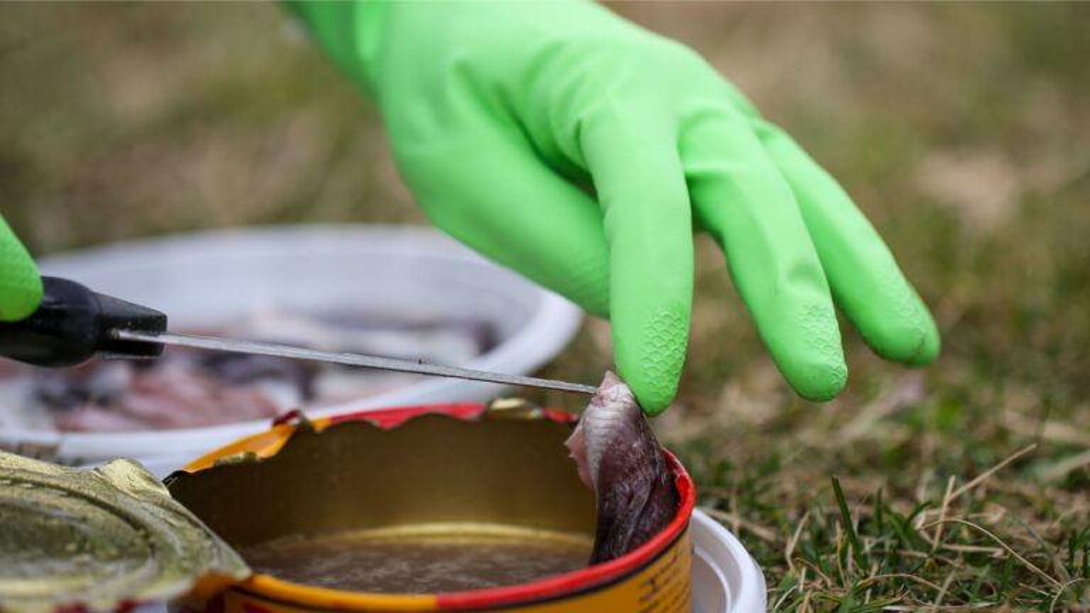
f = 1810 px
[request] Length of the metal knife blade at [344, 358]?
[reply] about 4.6 in
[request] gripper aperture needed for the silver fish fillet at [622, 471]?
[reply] about 0.8 in
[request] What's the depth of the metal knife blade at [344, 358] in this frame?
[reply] about 17.1 in
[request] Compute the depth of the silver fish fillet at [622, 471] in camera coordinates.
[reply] about 16.5 in
